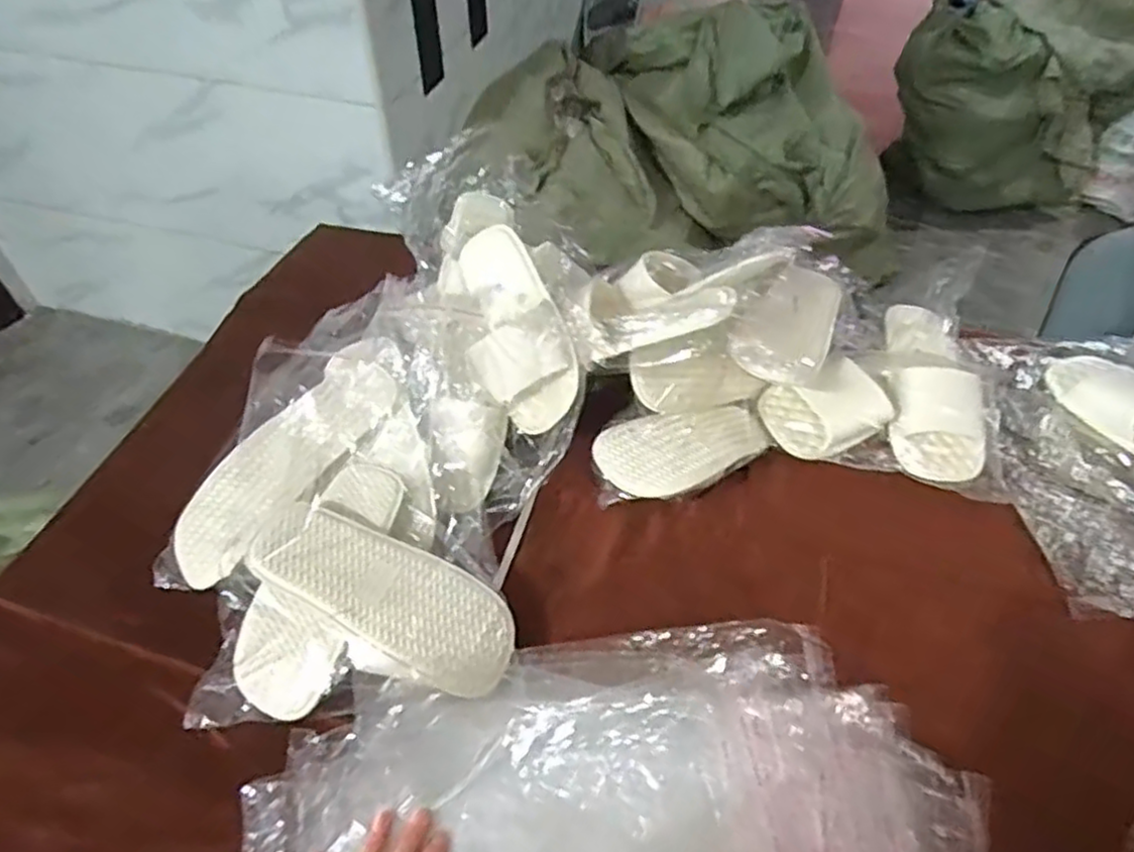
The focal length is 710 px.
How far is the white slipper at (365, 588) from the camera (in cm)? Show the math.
Edge pixels: (276, 524), (508, 667)
Real size across the view ≈ 23.9 cm
Size in the image = √((508 − 276)² + (667 − 524)²) = 273 px
Distance from the camera = focal length × real size ÷ size in the image = 710 × 23.9 ÷ 273 = 62.2 cm
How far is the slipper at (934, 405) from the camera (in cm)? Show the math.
Edge pixels: (926, 308), (938, 484)
Real size across the view ≈ 20.5 cm
Size in the image = √((938 − 926)² + (484 − 308)²) = 176 px
Distance from the camera = focal length × real size ÷ size in the image = 710 × 20.5 ÷ 176 = 82.7 cm
